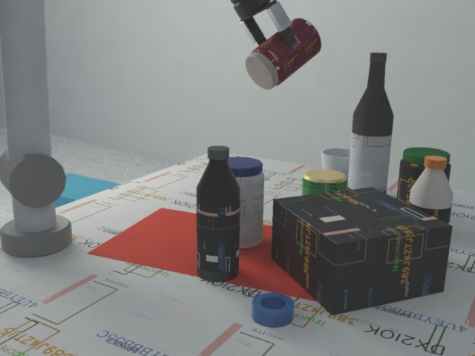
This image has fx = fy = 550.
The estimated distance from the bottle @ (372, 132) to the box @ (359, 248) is 39cm.
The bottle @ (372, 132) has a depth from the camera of 102cm.
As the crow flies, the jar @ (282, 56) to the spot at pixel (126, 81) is 373cm.
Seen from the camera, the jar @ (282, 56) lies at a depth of 102cm.
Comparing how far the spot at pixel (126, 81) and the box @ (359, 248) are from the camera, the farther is the spot at pixel (126, 81).
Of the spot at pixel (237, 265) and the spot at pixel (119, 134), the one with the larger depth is the spot at pixel (119, 134).
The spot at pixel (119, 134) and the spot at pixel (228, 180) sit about 417cm from each other.
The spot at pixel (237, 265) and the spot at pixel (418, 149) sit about 40cm from each other.
